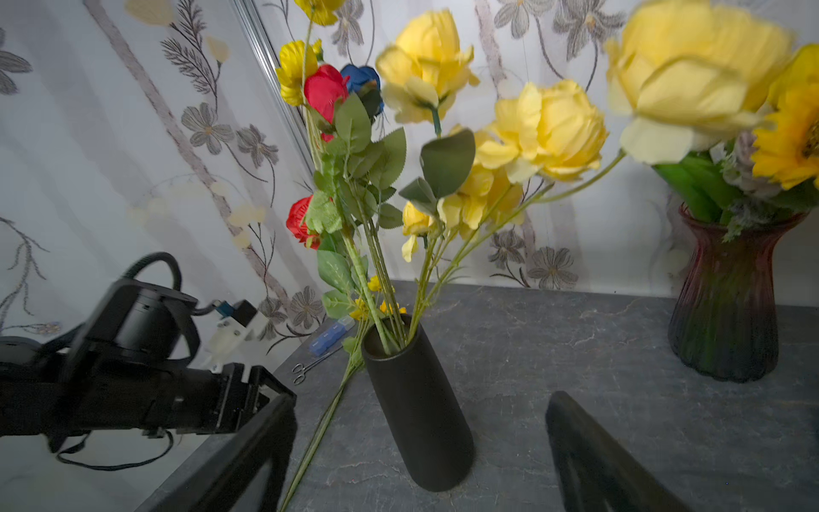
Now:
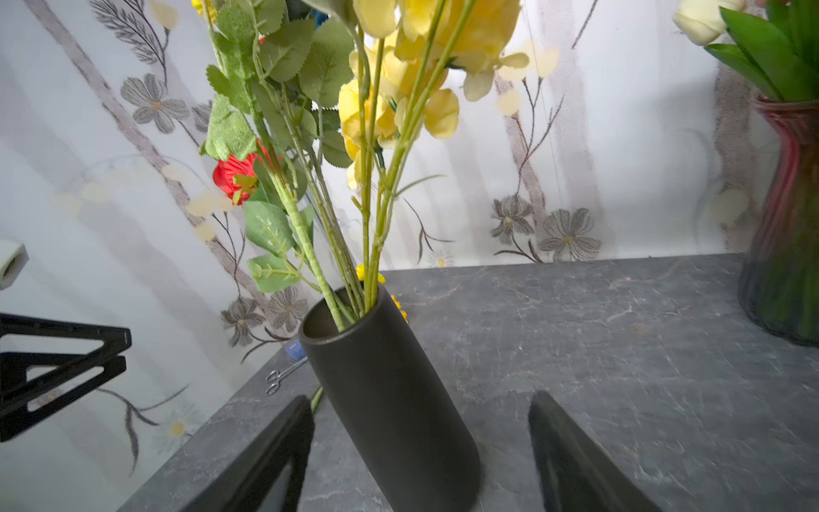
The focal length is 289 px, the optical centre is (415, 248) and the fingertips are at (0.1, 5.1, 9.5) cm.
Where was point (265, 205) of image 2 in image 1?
[333, 254]
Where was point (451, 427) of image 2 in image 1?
[458, 421]
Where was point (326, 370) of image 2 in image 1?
[380, 379]
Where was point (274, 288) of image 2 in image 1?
[338, 316]
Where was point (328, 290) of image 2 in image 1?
[378, 319]
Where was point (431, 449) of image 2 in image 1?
[444, 434]
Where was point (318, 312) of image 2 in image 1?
[370, 335]
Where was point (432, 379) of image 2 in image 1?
[448, 388]
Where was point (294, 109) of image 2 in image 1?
[361, 191]
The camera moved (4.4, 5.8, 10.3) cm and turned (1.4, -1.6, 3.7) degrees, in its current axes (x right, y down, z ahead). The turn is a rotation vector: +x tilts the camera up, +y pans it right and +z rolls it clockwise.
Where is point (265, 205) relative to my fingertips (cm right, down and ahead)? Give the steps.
Same point in image 1: (333, 254)
Lens distortion: small
Corrected for the turn = (333, 254) rotated by (-1.4, 1.6, -3.7) degrees = (342, 266)
Parallax in x = 342 - 265 = 77 px
Pixels from centre = 342 - 415 = -73 px
Depth = (focal length · move right - pixels from centre · move ahead) / parallax = (289 · 4.4 - (-73) · 10.3) / 77 = (1271.6 - (-751.9)) / 77 = 2023.5 / 77 = 26.3 cm
Right of the camera ≈ -13.7 cm
Down from the camera ≈ -3.7 cm
From the fingertips = (right, down, depth) - fingertips = (-13.7, -3.7, 26.3) - (0.1, 5.1, 9.5) = (-13.8, -8.8, 16.8) cm
If I closed now, would that point be between the fingertips? no
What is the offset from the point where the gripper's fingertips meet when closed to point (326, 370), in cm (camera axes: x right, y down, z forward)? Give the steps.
Same point in image 1: (380, 379)
Lens distortion: small
Corrected for the turn = (380, 379) rotated by (-1.4, 1.6, -3.7) degrees = (397, 389)
Parallax in x = 397 - 326 = 71 px
Pixels from centre = 397 - 415 = -18 px
Depth = (focal length · move right - pixels from centre · move ahead) / parallax = (289 · 4.4 - (-18) · 10.3) / 71 = (1271.6 - (-185.4)) / 71 = 1457 / 71 = 20.5 cm
Right of the camera ≈ -6.3 cm
Down from the camera ≈ 8.1 cm
From the fingertips = (right, down, depth) - fingertips = (-6.3, 8.1, 20.5) - (0.1, 5.1, 9.5) = (-6.4, 3.0, 11.0) cm
If I closed now, would that point be between the fingertips? no
